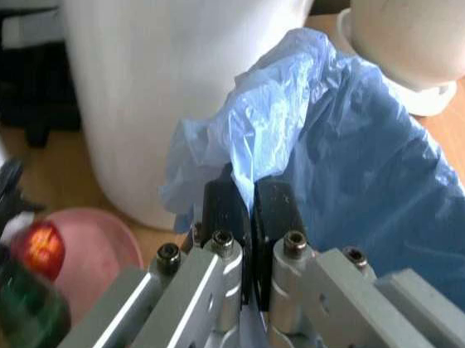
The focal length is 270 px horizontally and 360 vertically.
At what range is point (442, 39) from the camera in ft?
2.25

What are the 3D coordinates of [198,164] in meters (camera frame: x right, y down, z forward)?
(-0.017, -0.003, 0.128)

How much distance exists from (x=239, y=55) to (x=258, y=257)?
237 mm

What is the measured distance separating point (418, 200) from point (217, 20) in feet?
0.72

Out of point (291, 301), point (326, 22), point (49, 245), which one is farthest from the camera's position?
point (326, 22)

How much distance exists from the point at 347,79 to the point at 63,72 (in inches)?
22.85

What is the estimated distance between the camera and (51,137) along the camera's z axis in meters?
0.52

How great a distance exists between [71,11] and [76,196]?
270 millimetres

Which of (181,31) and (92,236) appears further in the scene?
(92,236)

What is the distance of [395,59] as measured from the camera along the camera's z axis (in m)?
0.76

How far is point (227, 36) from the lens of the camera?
282mm

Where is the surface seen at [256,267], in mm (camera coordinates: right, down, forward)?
(9, 27, 103)

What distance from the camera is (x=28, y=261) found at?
1.103ft

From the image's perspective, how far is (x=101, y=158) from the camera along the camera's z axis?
1.427ft

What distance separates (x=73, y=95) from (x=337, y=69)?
55.2 cm

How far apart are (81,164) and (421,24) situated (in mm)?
833

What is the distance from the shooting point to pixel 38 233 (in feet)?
1.15

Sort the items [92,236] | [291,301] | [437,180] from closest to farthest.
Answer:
[291,301] → [437,180] → [92,236]

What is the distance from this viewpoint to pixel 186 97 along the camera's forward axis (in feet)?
1.06

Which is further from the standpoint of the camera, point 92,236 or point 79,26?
point 92,236

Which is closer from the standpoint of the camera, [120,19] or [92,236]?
[120,19]

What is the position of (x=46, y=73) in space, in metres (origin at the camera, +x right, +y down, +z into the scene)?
(-0.395, -0.159, 0.544)

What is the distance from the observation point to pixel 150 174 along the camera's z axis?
41.0 centimetres
